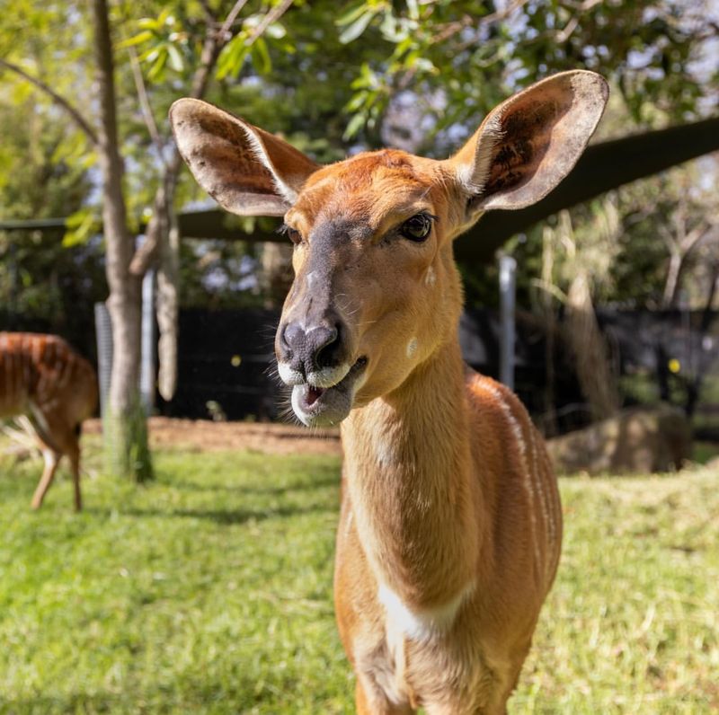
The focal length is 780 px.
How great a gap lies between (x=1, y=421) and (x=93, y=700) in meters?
6.51

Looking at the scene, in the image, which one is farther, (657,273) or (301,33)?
(657,273)

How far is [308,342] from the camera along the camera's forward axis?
1496 mm

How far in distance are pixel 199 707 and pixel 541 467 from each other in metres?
1.71

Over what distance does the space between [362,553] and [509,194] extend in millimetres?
1070

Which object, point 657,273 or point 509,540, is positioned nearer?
point 509,540

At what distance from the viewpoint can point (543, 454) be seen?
3072 millimetres

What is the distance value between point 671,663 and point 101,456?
232 inches

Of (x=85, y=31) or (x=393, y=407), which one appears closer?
(x=393, y=407)

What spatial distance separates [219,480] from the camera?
7.04 m

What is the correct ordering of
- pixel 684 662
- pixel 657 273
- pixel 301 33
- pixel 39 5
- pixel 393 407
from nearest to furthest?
pixel 393 407
pixel 684 662
pixel 301 33
pixel 39 5
pixel 657 273

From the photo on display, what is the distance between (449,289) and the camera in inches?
82.1

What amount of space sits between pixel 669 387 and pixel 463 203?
9126 millimetres

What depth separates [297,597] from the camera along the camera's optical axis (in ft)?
14.3

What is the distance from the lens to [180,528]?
5.52m

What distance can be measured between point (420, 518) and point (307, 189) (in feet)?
2.87

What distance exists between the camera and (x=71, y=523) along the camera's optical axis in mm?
5586

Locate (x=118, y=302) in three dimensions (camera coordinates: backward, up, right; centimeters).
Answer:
(-665, 47, -205)

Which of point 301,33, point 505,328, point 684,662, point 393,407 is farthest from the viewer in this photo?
point 505,328

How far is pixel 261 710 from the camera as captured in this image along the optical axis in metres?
3.19

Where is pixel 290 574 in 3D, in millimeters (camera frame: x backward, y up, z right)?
(-4723, -1310, -415)

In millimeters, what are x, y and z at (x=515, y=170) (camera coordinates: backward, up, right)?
(-2129, 510, 424)

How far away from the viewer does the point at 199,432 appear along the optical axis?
912cm
